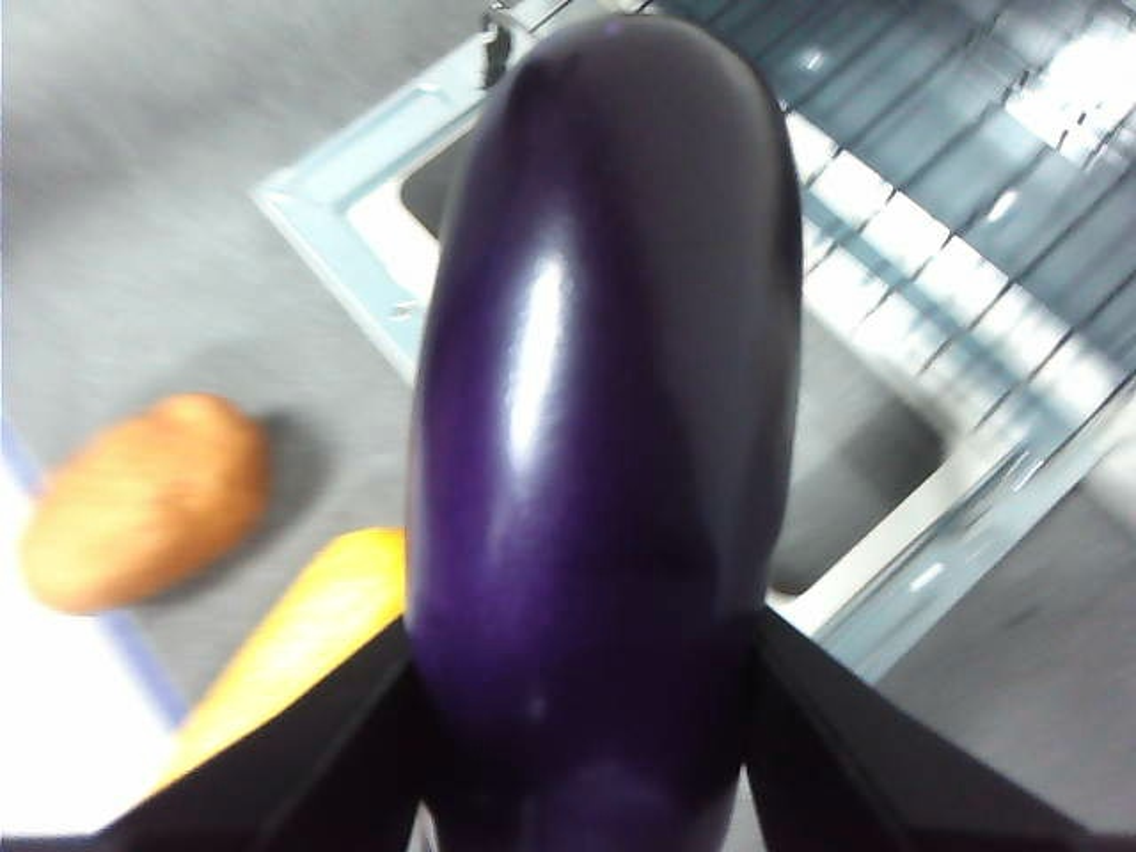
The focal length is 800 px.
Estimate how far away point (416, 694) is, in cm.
9.8
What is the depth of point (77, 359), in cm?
35.5
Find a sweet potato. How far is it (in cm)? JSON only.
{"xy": [153, 501], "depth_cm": 27.9}
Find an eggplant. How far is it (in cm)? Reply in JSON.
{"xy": [606, 426], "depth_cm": 7.7}
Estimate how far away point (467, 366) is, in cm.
8.1
